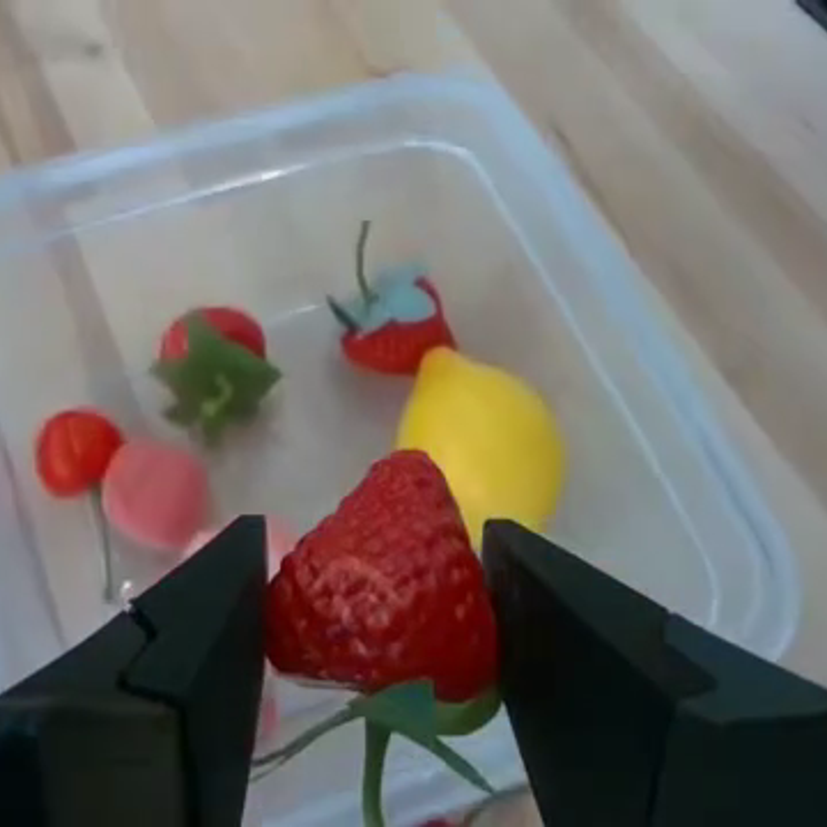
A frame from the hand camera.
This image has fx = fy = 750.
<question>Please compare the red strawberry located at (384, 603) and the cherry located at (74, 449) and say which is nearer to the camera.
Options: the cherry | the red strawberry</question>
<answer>the red strawberry</answer>
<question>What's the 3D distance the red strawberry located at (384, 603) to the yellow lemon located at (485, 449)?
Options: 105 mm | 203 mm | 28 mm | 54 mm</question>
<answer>105 mm</answer>
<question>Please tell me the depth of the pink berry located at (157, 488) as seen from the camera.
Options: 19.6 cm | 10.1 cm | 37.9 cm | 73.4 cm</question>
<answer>19.6 cm</answer>
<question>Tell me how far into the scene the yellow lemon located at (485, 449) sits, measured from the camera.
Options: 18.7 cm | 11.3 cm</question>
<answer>18.7 cm</answer>
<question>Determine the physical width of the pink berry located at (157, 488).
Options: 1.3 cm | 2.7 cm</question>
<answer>2.7 cm</answer>
